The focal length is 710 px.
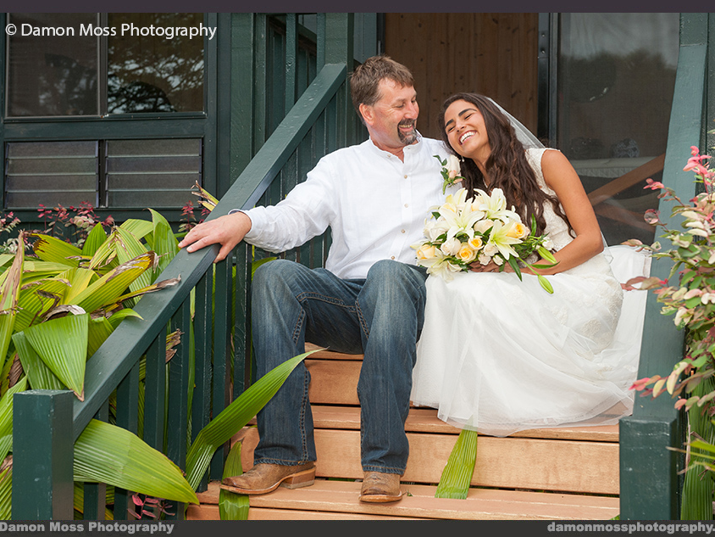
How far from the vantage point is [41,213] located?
4146 mm

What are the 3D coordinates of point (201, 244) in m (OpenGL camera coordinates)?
(-0.47, 0.07, -2.14)

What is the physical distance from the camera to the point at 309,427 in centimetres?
215

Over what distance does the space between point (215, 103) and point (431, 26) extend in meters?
2.58

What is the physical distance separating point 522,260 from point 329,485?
0.95 metres

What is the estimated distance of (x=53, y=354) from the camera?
1.83 m

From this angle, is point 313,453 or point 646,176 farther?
point 646,176

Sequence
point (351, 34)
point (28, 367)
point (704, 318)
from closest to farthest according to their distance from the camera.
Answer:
point (704, 318) → point (28, 367) → point (351, 34)

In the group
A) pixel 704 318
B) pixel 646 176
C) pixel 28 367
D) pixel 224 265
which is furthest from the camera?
pixel 646 176

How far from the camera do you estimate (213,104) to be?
13.9 feet

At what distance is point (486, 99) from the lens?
2.67 m

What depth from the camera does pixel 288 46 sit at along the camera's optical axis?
10.7ft

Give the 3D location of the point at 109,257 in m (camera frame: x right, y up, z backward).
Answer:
(-0.84, 0.04, -2.42)

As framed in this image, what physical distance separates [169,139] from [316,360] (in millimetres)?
2283

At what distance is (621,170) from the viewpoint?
4053mm

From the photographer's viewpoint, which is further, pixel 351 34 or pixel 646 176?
pixel 646 176

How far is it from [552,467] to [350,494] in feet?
1.93

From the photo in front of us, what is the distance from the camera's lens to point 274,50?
3.56 meters

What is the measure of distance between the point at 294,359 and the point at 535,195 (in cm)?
111

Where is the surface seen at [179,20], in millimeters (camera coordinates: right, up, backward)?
(-1143, 1586, -4550)

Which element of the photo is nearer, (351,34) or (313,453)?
(313,453)

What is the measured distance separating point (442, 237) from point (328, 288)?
414 mm

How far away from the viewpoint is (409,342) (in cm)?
208
